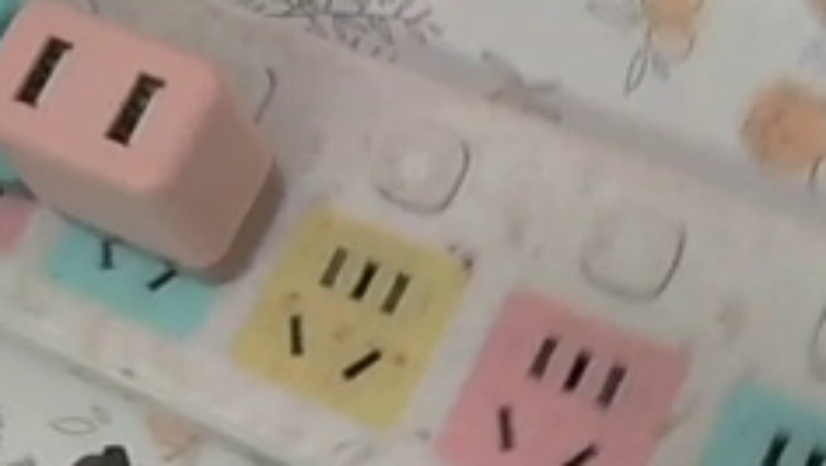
Question: The pink plug doesn't move. Which way, right or left, does the yellow socket need to travel in the image to reach it?
Answer: left

Question: Is the yellow socket narrow enough to fit between gripper fingers opened all the way to 6 cm? (yes/no)
Answer: Yes.

Question: Down or up in the picture: which way must the pink plug go to end up at the yellow socket?
Answer: down

